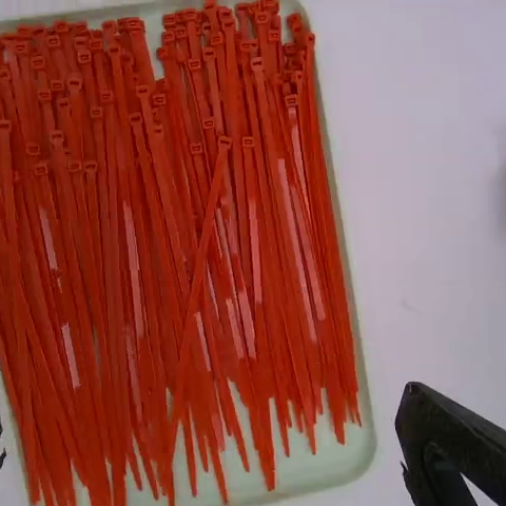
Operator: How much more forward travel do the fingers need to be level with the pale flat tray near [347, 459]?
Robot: Approx. 0.150 meters.
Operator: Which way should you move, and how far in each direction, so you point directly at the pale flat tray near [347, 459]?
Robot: Shift it 0.118 meters right and 0.214 meters down.
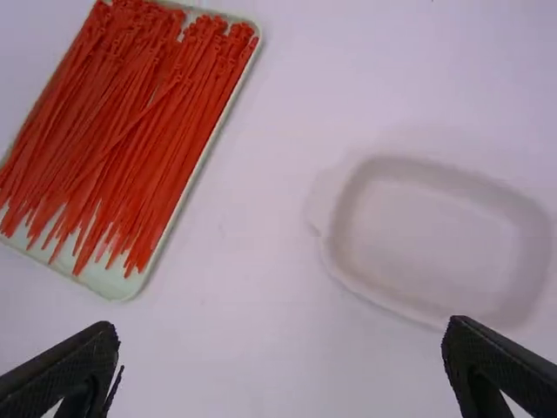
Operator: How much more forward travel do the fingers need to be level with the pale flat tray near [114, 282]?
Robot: Approx. 0.234 meters.
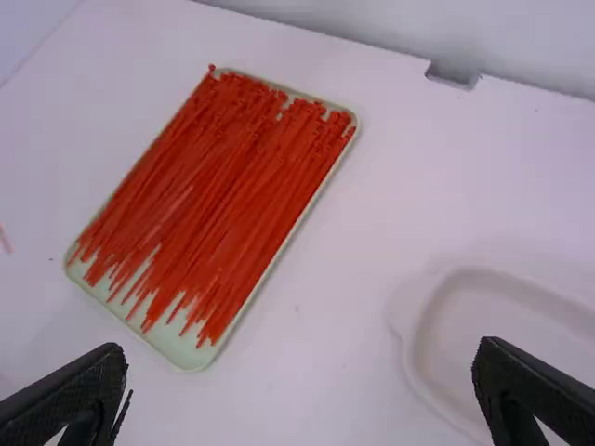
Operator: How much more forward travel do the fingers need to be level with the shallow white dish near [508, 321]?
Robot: Approx. 0.205 meters.
